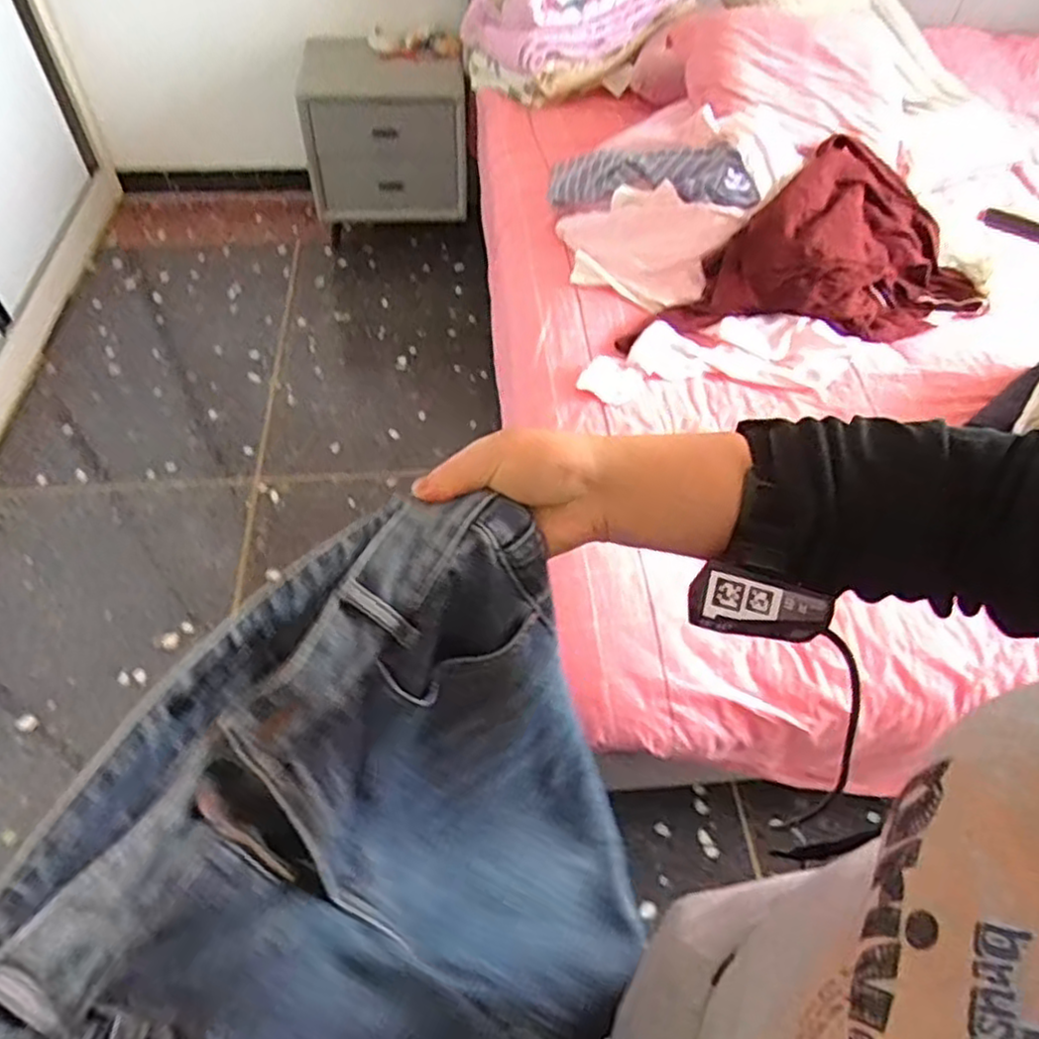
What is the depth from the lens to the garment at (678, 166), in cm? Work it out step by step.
Opposite edges: (550, 180), (752, 176)
Physical span parallel to the image plane ≈ 36.2 cm
Span in the image = √((752 - 550)² + (180 - 176)²) = 202 px
Focal length ≈ 730 px
Distance from the camera = focal length × physical span / span in the image = 730 × 36.2 / 202 = 130.8 cm
